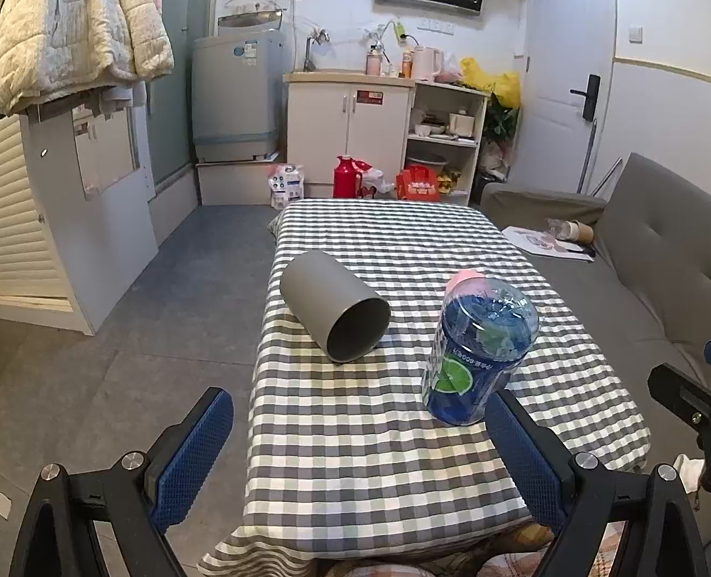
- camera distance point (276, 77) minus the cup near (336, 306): 1.372 metres
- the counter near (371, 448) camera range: 0.234 metres
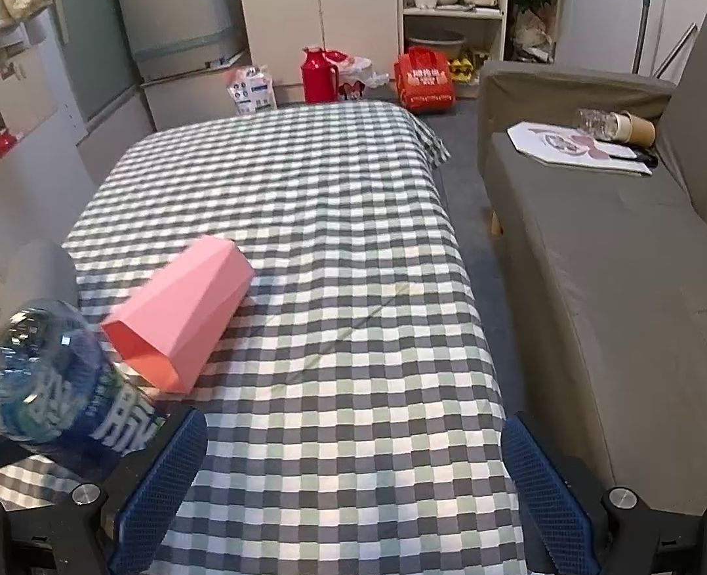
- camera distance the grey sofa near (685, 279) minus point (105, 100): -0.906 metres
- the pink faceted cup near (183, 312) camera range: 0.218 metres
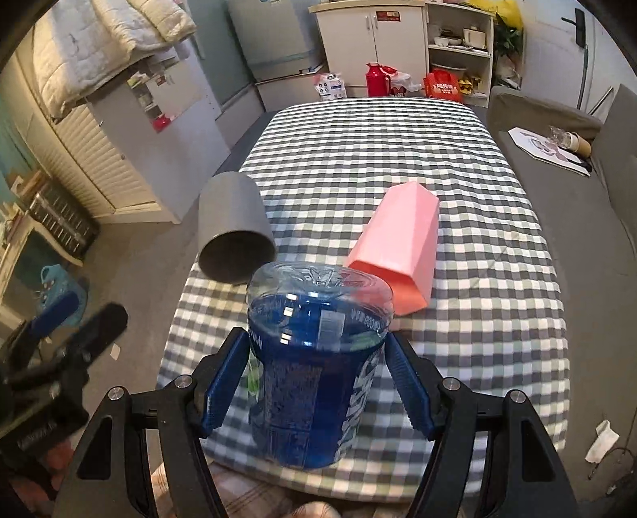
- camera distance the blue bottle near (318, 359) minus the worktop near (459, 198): -0.152 metres
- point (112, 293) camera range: 1.015 metres
